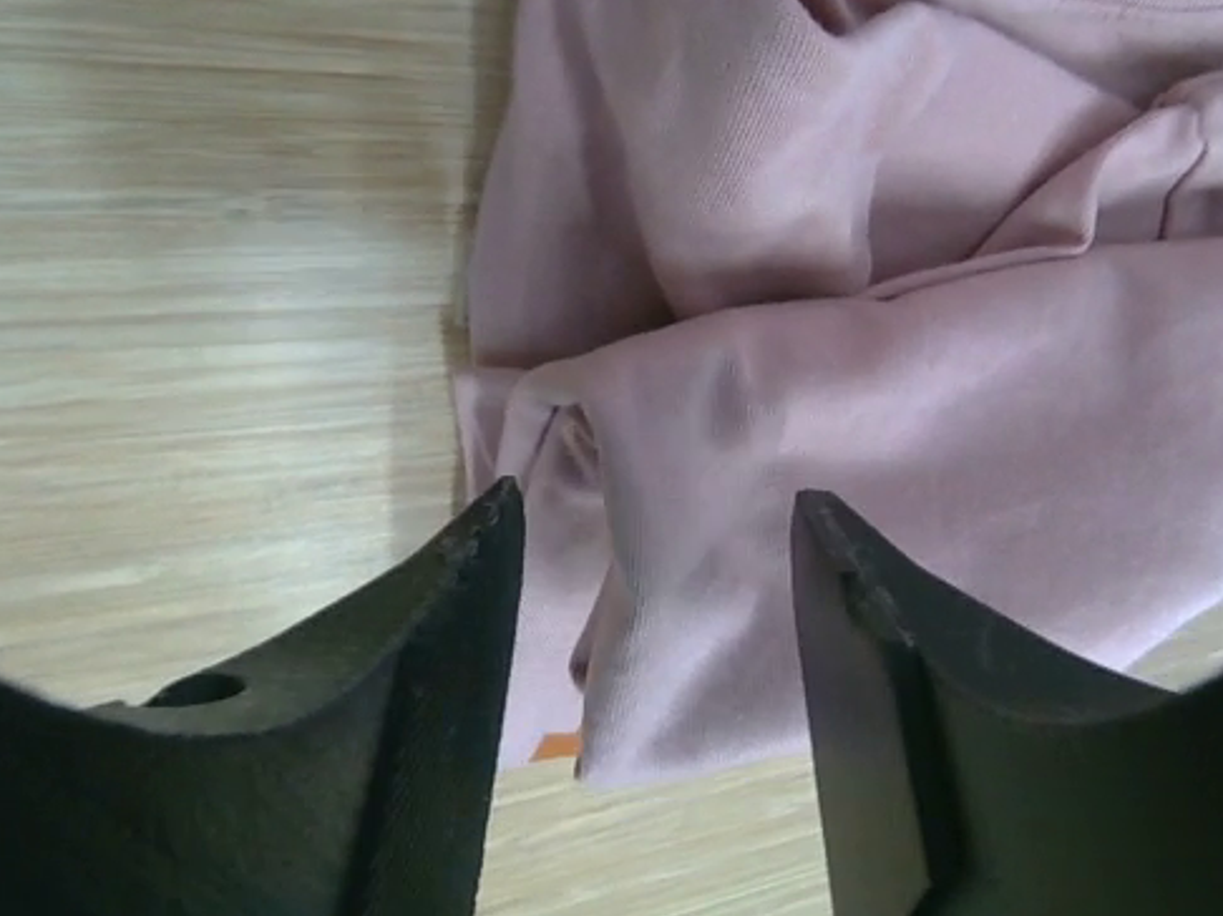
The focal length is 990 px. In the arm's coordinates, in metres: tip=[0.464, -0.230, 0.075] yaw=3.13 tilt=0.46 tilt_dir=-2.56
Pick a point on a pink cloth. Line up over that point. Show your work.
Pink cloth: pixel (939, 154)
Spot straight below the gripper: (664, 501)
Error right in the image ~ 0.073 m
Error up in the image ~ 0.028 m
Image right, in the arm's axes = (cos(yaw), sin(yaw)) = (cos(3.13), sin(3.13)) = (-1.000, 0.012)
Image up, in the arm's axes = (-sin(yaw), cos(yaw)) = (-0.012, -1.000)
Move = error right * image right + error up * image up = 0.073 * (-1.000, 0.012) + 0.028 * (-0.012, -1.000) = (-0.073, -0.027) m
Target = tip + move = (0.464, -0.230) + (-0.073, -0.027) = (0.391, -0.257) m
Length of the move = sqrt((-0.073)**2 + (-0.027)**2) = 0.078 m
Lined up already (within 0.02 m)? 0.078 >= 0.02, so no
